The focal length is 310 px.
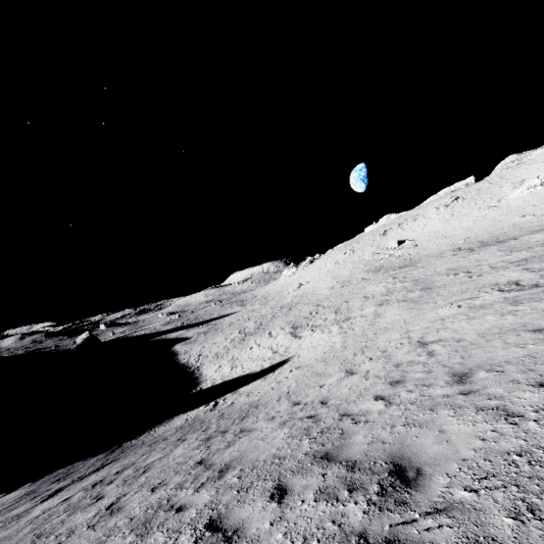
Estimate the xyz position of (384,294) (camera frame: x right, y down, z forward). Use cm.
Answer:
(1116, 232, 3053)

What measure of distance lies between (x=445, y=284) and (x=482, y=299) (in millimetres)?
8428

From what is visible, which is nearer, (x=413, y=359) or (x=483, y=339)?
(x=483, y=339)

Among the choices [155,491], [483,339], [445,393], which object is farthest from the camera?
[483,339]

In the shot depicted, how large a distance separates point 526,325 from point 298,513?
8.99m

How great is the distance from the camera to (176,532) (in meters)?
4.74

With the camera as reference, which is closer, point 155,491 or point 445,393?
point 445,393

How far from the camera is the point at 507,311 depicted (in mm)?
11642

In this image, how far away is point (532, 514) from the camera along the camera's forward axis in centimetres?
278

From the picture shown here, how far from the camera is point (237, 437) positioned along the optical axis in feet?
31.7

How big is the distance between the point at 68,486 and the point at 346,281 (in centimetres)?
4443

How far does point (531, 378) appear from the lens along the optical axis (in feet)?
18.3

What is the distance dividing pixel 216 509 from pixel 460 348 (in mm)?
8428

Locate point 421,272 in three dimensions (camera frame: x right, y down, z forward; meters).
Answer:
(16.27, 0.10, 33.40)

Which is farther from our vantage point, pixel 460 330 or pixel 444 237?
pixel 444 237

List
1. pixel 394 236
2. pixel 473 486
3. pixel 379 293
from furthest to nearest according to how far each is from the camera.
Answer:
pixel 394 236
pixel 379 293
pixel 473 486

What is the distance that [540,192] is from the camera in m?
41.8

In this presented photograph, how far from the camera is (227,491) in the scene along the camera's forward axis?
5.59 meters

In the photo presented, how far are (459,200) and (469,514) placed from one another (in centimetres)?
6342

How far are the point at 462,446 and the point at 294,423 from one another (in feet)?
16.6

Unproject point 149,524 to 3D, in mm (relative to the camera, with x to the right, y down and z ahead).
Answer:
(-2115, 4394, 5410)

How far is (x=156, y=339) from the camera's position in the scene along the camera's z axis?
221 ft

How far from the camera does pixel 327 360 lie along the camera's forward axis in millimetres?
18256
